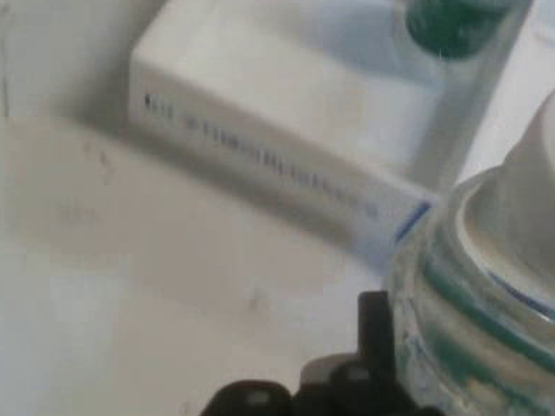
the spot at (134, 362) distance from lens: 49.2 cm
camera range to the spot at (508, 355): 15.0 cm
range the spot at (229, 230) to the white box at pixel (262, 128): 8.0 cm
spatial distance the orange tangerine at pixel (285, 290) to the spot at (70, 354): not in this picture
